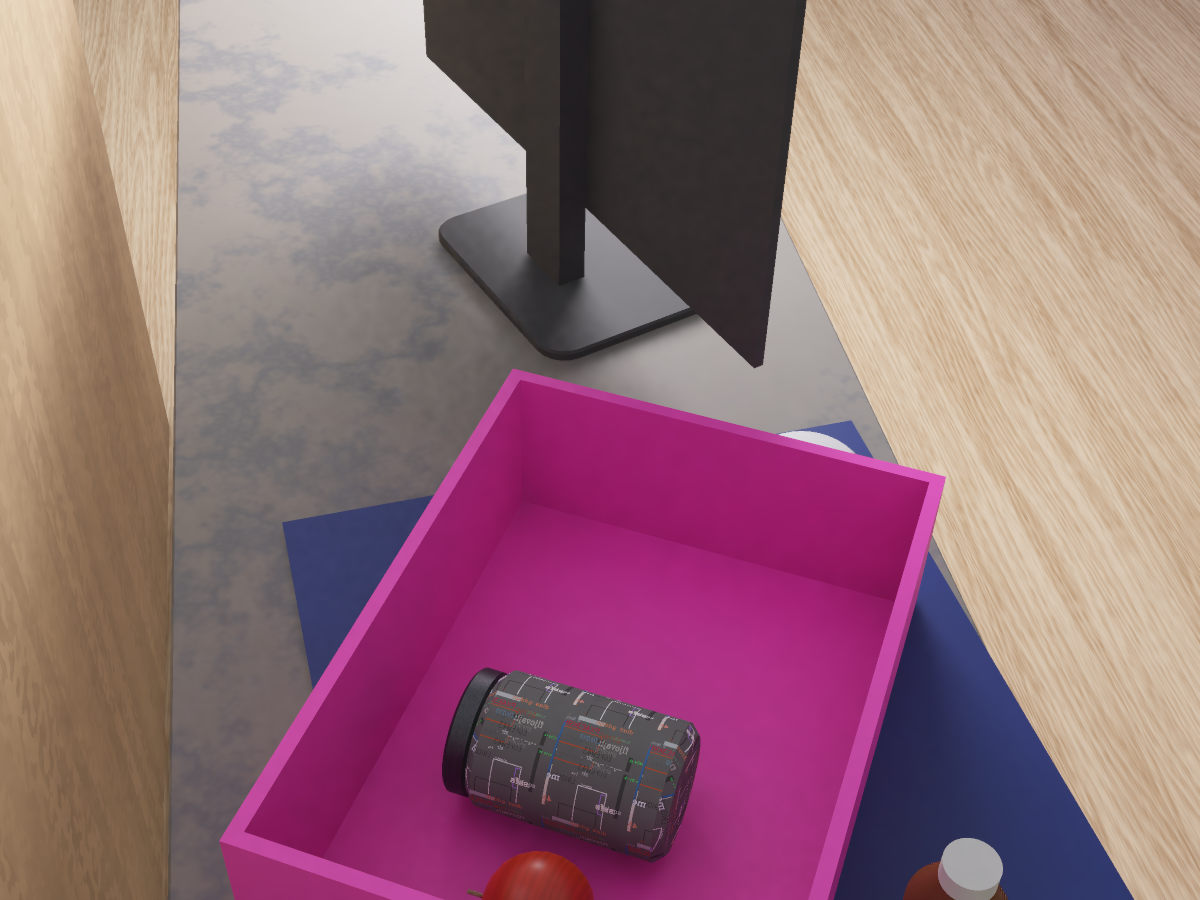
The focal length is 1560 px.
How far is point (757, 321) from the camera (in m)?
1.119
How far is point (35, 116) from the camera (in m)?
1.615
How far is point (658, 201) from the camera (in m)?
1.182
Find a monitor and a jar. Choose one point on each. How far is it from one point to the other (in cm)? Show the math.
Monitor: at (631, 153), depth ≈ 119.3 cm
Jar: at (572, 761), depth ≈ 88.5 cm
Difference in the image plane ≈ 40.5 cm
Depth difference = 119.3 - 88.5 = 30.8 cm
Distance = sqrt(difference in the image plane^2 + depth difference^2) = sqrt(40.5^2 + 30.8^2) = 50.9 cm
